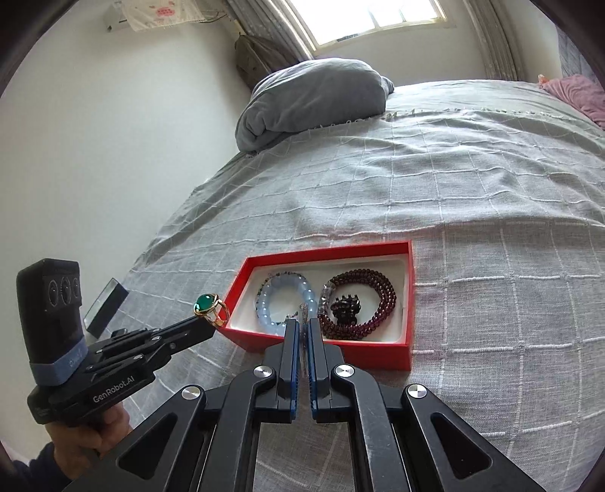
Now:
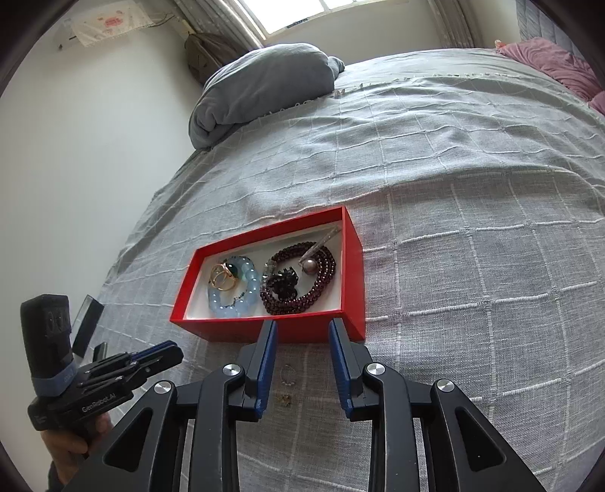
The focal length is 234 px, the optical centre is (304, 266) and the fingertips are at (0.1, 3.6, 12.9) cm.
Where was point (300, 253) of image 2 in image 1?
[360, 280]
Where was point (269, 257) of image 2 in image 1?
[327, 279]
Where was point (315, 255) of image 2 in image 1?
[376, 285]
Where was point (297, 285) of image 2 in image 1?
[358, 313]
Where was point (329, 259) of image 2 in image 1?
[390, 291]
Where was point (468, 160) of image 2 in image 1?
[517, 207]
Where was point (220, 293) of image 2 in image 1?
[270, 307]
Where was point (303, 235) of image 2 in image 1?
[365, 262]
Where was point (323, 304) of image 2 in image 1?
[381, 334]
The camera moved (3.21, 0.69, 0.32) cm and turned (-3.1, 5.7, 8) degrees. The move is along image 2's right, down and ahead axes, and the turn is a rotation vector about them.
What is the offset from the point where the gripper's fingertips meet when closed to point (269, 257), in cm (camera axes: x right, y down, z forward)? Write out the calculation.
Match in image 1: (327, 279)
Lens distortion: small
With the camera's turn undone = (327, 279) rotated by (3.1, -5.7, -8) degrees = (304, 265)
Parallax in x = 304 - 269 = 35 px
Pixels from centre = 304 - 304 = 0 px
Depth = (focal length × move right - pixels from centre × move ahead) / parallax = (234 × 3.21 - 0 × 0.32) / 35 = (751.14 - 0) / 35 = 751.14 / 35 = 21.5 cm
Right of the camera = (x - centre x) × depth / focal length = (269 - 304) × 21.5 / 234 = -3.2 cm
Down from the camera = (y - centre y) × depth / focal length = (257 - 266) × 21.5 / 234 = -0.8 cm
Offset = (right, down, depth) - fingertips = (-3.2, -0.8, 21.5) - (0.1, 3.6, 12.9) = (-3.3, -4.4, 8.6) cm
Between the fingers? no
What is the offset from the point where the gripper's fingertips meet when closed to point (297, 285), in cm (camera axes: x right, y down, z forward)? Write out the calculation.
Match in image 1: (358, 313)
Lens distortion: small
With the camera's turn undone = (358, 313) rotated by (3.1, -5.7, -8) degrees = (339, 293)
Parallax in x = 339 - 297 = 42 px
Pixels from centre = 339 - 304 = 35 px
Depth = (focal length × move right - pixels from centre × move ahead) / parallax = (234 × 3.21 - 35 × 0.32) / 42 = (751.14 - 11.2) / 42 = 739.94 / 42 = 17.6 cm
Right of the camera = (x - centre x) × depth / focal length = (297 - 304) × 17.6 / 234 = -0.5 cm
Down from the camera = (y - centre y) × depth / focal length = (285 - 266) × 17.6 / 234 = 1.4 cm
Offset = (right, down, depth) - fingertips = (-0.5, 1.4, 17.6) - (0.1, 3.6, 12.9) = (-0.6, -2.2, 4.7) cm
Between the fingers? no
